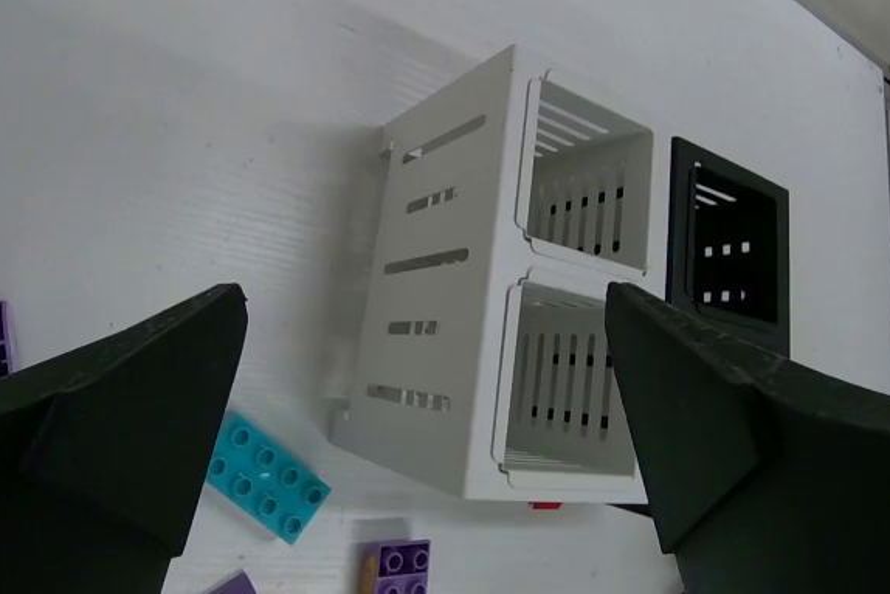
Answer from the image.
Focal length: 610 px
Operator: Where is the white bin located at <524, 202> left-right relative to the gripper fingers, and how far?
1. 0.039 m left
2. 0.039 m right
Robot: 2.
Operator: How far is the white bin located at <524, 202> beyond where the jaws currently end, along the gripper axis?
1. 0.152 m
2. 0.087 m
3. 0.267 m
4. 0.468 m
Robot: 2.
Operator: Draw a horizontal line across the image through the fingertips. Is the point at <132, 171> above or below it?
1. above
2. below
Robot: 1.
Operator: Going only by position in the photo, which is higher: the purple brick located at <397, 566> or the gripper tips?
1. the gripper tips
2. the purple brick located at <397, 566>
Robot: 1.
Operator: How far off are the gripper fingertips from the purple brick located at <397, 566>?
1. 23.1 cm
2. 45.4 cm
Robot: 1.
